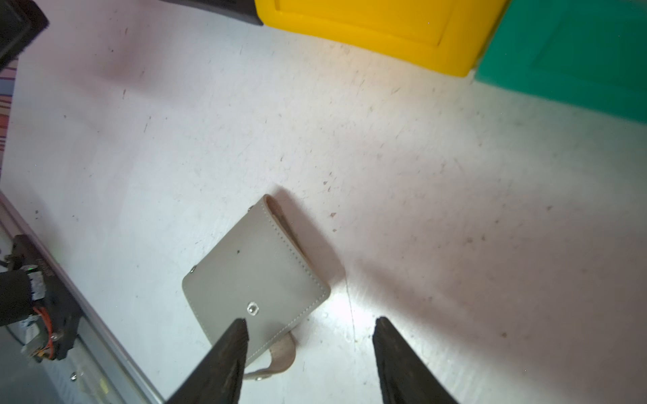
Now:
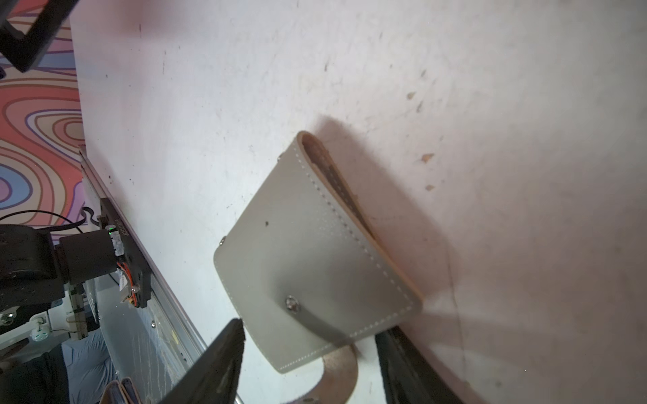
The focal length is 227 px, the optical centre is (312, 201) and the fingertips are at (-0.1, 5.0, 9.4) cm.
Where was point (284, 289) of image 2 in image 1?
[247, 299]
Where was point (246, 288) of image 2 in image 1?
[214, 304]
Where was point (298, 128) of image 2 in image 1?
[262, 191]
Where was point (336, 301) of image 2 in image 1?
[283, 301]
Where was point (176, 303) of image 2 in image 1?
[113, 344]
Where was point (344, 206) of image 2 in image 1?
[290, 239]
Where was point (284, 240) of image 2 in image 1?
[251, 262]
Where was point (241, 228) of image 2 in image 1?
[213, 257]
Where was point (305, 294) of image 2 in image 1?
[263, 300]
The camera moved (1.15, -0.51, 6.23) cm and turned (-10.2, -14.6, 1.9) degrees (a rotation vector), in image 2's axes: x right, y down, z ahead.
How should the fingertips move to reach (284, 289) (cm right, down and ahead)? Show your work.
In image 1: (247, 299)
Lens distortion: small, but non-square pixels can throw off triangulation
Depth by eye ≈ 10.4 cm
Right of the camera ≈ -1.3 cm
Down from the camera ≈ 3.7 cm
Offset = (right, down, depth) − fingertips = (-1.3, 3.7, 10.4) − (-0.1, 5.0, 9.4) = (-1.2, -1.3, 1.0) cm
Between the fingers? maybe
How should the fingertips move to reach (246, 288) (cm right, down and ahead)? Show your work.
In image 1: (214, 304)
Lens distortion: small
Corrected for the turn = (214, 304) rotated by (10.2, 14.6, -1.9) degrees = (283, 255)
Shift in x = 283 − 246 = 37 px
Pixels from centre = 283 − 312 = -29 px
Depth = (focal length × move right − pixels from centre × move ahead) / shift = (227 × 1.15 − (-29) × 6.23) / 37 = (261.05 − (-180.67)) / 37 = 441.72 / 37 = 11.9 cm
Right of the camera ≈ -3.5 cm
Down from the camera ≈ 4.2 cm
Offset = (right, down, depth) − fingertips = (-3.5, 4.2, 11.9) − (-0.1, 5.0, 9.4) = (-3.4, -0.8, 2.5) cm
Between the fingers? no
